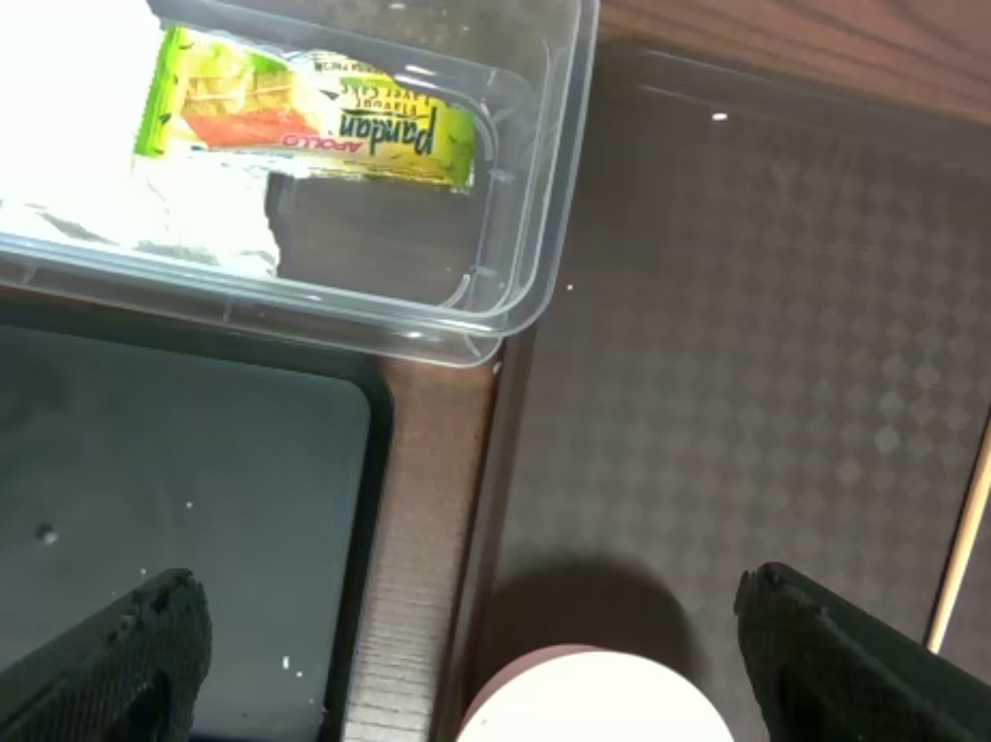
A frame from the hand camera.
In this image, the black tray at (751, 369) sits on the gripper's right.
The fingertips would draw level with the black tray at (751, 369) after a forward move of 22.6 centimeters.
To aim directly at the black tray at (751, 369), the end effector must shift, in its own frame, down.
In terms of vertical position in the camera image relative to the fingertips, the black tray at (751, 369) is further up.
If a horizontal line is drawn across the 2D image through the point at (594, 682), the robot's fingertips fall above it.
